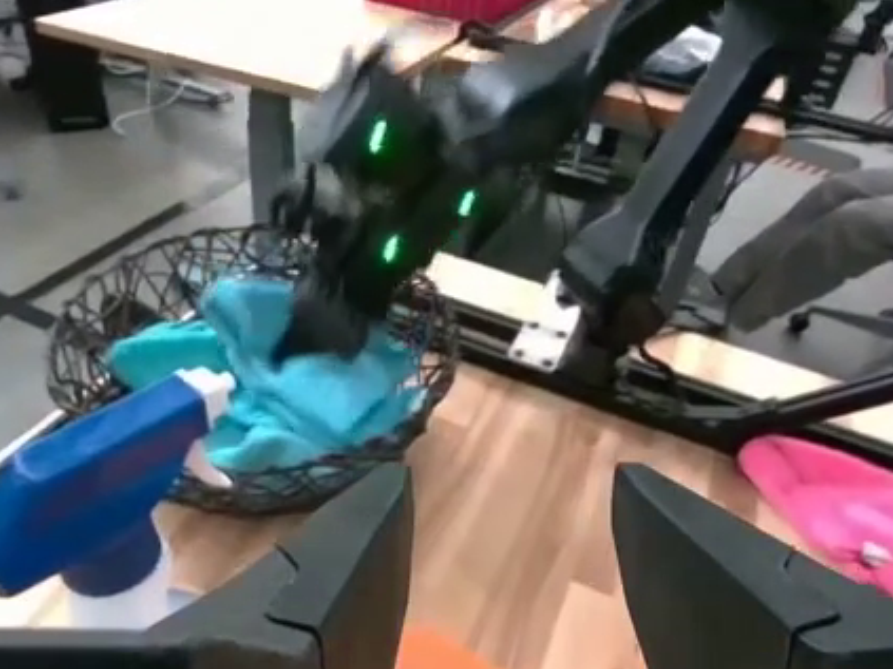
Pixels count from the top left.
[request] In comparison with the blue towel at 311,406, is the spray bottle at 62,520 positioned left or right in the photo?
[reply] left
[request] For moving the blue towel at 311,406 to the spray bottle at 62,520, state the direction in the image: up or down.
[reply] down
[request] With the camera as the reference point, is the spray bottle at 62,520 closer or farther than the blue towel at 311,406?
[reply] closer
